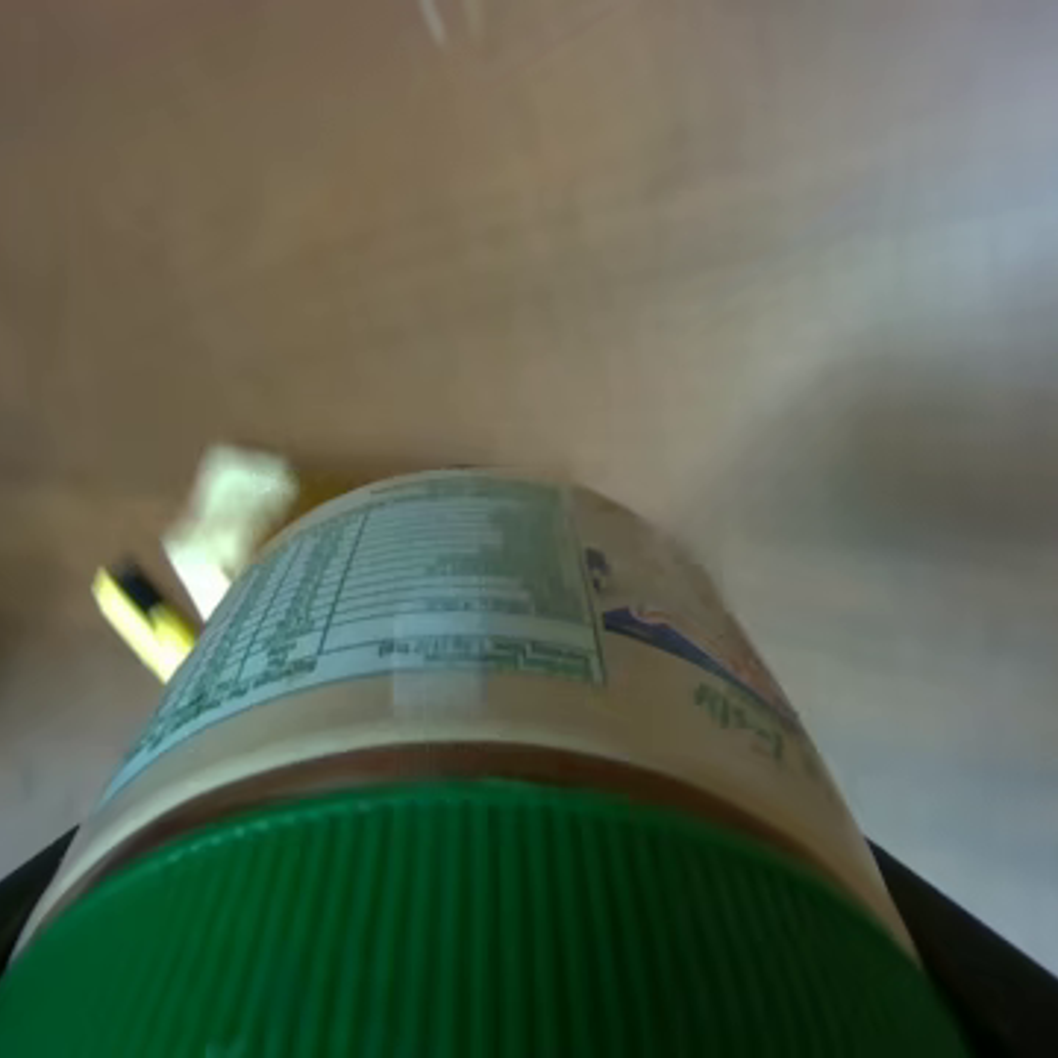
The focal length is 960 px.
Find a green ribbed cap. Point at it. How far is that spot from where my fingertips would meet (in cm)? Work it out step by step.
Where the fingertips would meet: at (478, 875), depth ~ 9.5 cm
Green ribbed cap: at (524, 921), depth ~ 5.6 cm
Ahead = object depth - fingertip depth = 5.6 - 9.5 = -3.9 cm
Right of the fingertips ~ 0.3 cm
Down from the fingertips ~ -1.2 cm
Straight-line distance = sqrt(ahead**2 + right**2 + down**2) = sqrt((-3.9)**2 + 0.3**2 + (-1.2)**2) = 4.1 cm
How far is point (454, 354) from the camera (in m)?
0.339
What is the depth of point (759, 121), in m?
0.274
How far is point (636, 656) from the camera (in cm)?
7.9
